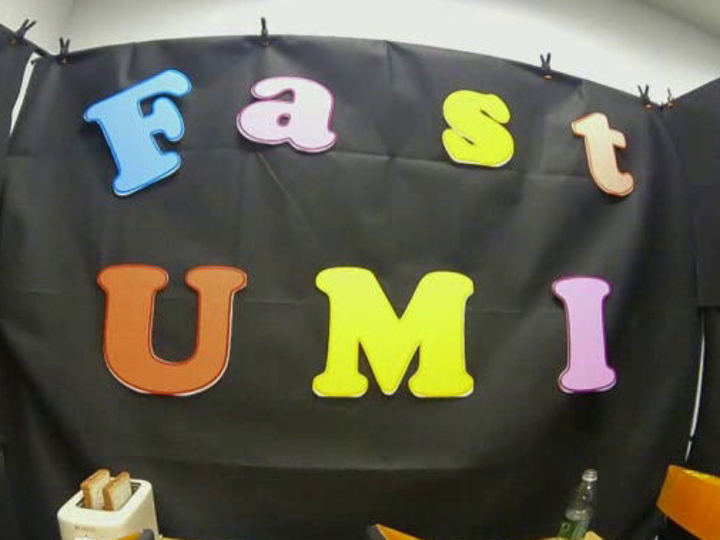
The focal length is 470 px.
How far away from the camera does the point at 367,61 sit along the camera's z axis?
1.038 metres

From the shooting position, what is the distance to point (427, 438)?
88.0cm

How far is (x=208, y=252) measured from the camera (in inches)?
35.71

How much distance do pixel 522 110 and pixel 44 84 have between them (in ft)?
3.944

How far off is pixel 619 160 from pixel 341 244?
731 millimetres

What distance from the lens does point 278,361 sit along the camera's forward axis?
0.875 meters

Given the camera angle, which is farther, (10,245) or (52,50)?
(52,50)

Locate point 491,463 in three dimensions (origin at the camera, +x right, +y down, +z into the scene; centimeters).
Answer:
(30.0, 45.3, 86.9)

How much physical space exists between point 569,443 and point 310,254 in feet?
2.418

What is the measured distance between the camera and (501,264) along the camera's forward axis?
972mm

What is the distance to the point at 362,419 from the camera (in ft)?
2.856

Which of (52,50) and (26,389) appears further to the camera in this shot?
(52,50)

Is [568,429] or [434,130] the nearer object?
[568,429]

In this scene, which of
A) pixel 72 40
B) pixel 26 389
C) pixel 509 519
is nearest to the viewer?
pixel 26 389

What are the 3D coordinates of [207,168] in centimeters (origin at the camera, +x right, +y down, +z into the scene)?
(-32.3, -26.2, 94.1)

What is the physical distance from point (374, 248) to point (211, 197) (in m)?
0.367

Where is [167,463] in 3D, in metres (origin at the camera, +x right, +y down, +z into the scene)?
(-0.377, 0.436, 0.770)

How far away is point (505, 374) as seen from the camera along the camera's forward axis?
91.8cm

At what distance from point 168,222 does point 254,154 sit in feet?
0.832

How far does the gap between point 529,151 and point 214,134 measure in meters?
0.726

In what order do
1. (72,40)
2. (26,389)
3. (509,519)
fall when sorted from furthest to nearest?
(72,40) > (509,519) > (26,389)

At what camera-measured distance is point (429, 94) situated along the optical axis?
1034mm

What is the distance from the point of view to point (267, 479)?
31.48 inches
